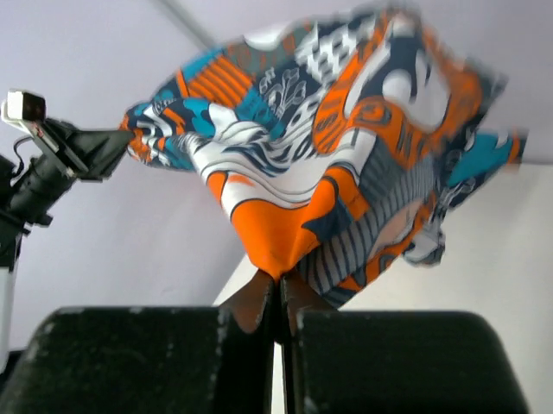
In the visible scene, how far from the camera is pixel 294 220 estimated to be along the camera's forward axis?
0.145 m

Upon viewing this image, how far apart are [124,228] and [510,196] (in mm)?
866

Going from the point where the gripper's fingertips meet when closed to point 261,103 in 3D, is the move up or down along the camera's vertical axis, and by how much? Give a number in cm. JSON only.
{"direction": "up", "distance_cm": 10.0}

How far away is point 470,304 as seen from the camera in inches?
19.66

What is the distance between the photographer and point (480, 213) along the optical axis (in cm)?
56.3

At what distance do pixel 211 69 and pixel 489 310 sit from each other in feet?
1.637

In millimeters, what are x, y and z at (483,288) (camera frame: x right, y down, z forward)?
(328, 130, 499)

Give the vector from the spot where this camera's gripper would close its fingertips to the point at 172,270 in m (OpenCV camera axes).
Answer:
(-0.283, 0.179, 0.847)

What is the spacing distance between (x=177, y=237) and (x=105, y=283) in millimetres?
221

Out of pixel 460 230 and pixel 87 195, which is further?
pixel 87 195

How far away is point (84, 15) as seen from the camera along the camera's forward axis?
0.747 metres

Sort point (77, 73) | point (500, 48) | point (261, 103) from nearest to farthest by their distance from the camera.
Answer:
point (261, 103), point (500, 48), point (77, 73)

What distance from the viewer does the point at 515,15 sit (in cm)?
39.4

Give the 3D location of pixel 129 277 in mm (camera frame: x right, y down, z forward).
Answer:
(-385, 203, 933)

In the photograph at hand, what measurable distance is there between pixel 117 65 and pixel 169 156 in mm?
550

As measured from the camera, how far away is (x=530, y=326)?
34mm

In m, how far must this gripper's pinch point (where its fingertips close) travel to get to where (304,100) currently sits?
0.138

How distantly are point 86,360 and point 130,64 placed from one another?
2.983 ft

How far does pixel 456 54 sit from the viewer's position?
0.486 metres

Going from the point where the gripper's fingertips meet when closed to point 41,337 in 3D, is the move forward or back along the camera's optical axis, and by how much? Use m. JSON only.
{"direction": "back", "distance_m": 0.109}

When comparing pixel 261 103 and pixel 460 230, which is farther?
pixel 460 230

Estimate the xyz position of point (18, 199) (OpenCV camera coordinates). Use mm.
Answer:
(-352, -5, 478)

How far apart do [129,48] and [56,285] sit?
60.2 centimetres

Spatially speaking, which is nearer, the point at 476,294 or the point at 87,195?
the point at 476,294

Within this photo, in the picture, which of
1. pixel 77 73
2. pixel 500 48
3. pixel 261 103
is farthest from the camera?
pixel 77 73

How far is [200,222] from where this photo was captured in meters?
1.017

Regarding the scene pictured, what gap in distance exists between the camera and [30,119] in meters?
0.458
